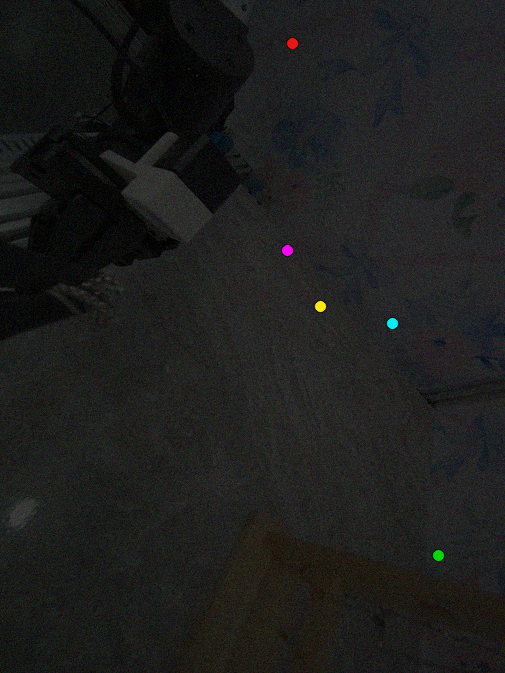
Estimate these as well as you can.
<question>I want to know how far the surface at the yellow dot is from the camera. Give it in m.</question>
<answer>0.610 meters.</answer>
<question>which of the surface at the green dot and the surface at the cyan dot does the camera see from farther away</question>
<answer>The surface at the cyan dot.</answer>
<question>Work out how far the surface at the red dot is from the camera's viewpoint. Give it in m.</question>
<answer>0.456 meters.</answer>
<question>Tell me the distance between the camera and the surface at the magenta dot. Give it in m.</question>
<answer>0.608 meters.</answer>
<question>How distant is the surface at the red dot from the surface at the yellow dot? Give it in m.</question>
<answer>0.511 meters.</answer>
